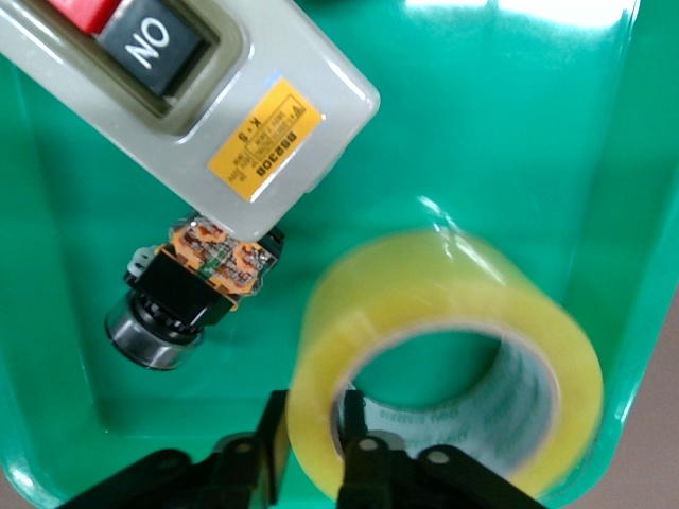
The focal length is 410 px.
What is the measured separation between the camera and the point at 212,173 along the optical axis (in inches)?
4.18

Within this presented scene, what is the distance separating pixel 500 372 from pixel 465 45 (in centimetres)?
13.5

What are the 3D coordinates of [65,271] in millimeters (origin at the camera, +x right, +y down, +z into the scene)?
(-114, 5, 168)

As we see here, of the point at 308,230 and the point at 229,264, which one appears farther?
the point at 308,230

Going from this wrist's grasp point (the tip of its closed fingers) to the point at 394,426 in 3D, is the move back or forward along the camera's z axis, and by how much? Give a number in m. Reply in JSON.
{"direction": "forward", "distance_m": 0.026}

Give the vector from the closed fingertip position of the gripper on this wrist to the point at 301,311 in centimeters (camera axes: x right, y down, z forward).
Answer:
(-0.7, -4.0, 1.3)

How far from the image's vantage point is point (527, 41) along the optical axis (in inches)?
5.53

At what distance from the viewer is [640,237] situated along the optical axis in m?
0.15

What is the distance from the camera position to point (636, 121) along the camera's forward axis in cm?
14.5

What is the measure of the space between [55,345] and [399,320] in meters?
0.15

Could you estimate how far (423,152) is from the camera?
0.505 feet

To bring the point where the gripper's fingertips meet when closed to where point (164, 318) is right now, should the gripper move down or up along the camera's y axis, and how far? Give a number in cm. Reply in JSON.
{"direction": "up", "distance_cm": 4.1}

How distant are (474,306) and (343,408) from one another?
0.190 ft

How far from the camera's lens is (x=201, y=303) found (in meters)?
0.15

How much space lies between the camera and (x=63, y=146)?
0.15 m

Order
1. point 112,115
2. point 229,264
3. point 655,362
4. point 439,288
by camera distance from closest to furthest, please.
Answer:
point 112,115 < point 439,288 < point 229,264 < point 655,362

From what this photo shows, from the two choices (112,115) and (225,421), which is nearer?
(112,115)

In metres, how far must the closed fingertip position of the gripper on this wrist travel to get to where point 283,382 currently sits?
0.03

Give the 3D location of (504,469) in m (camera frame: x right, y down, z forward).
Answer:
(0.061, 0.080, 0.154)

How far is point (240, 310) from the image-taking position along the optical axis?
17.7cm

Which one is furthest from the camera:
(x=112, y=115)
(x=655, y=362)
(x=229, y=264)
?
(x=655, y=362)

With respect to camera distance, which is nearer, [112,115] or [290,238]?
[112,115]

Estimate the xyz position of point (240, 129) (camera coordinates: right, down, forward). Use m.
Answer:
(-0.026, -0.032, 0.102)

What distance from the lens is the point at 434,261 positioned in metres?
0.14

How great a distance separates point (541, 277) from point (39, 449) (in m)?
0.22

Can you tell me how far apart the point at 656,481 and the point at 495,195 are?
198 millimetres

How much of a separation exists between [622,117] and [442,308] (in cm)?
10.1
